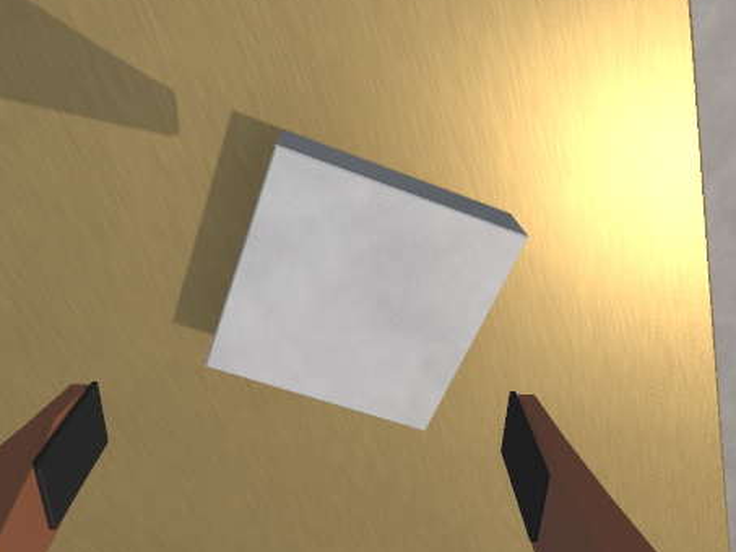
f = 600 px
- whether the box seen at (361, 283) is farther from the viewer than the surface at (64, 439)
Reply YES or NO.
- YES.
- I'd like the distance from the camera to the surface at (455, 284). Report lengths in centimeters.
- Around 23.8cm.
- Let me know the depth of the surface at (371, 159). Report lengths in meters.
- Estimated at 0.245m.
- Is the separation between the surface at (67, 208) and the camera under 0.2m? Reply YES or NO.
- NO.
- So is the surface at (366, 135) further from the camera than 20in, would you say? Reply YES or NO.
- NO.
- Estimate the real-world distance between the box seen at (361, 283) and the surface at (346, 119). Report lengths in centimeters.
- Around 6.5cm, point to point.
